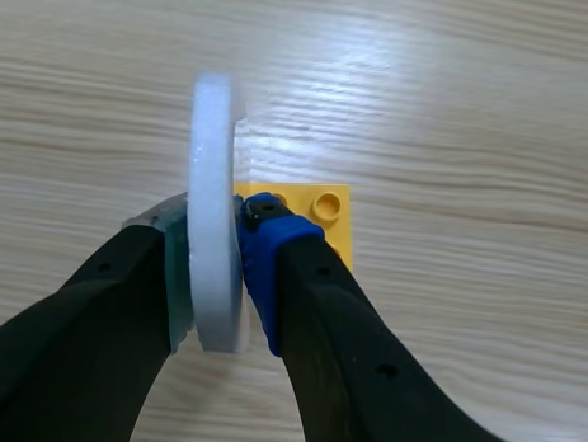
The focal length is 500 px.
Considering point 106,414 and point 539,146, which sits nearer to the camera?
point 106,414

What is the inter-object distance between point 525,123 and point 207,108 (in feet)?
0.616

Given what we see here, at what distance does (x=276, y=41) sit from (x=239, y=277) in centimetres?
15.0

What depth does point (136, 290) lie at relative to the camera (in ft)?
0.298

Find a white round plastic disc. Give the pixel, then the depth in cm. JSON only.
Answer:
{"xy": [213, 140], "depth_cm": 9.7}

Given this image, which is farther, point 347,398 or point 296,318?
point 296,318

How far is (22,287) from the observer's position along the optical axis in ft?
0.618

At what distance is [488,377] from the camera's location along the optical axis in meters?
0.207

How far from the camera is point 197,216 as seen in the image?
9.6cm

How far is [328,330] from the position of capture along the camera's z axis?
0.247ft

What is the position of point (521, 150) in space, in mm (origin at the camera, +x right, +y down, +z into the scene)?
(105, -33, 232)

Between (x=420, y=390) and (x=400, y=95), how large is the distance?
18.7 cm

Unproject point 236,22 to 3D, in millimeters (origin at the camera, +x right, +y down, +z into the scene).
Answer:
(-27, -92, 226)

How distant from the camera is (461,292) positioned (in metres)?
0.213

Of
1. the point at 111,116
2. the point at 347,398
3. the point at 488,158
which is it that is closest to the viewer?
the point at 347,398

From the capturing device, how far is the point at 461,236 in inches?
8.60

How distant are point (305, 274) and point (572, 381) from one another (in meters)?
0.176

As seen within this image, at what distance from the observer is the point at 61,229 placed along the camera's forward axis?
0.195 meters
